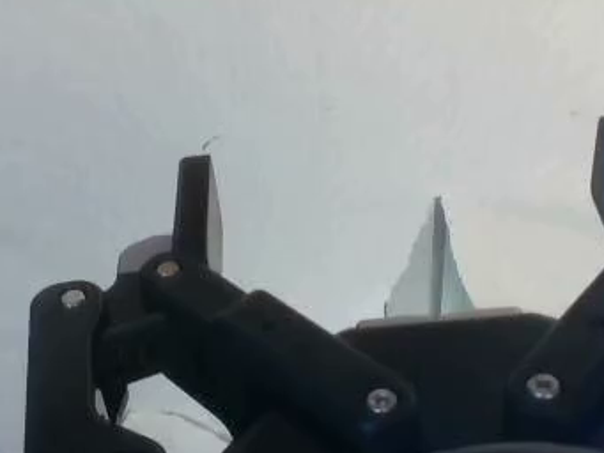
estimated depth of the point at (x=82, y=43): 25.1 inches
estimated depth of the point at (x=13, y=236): 29.2 inches
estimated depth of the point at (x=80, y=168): 27.6 inches
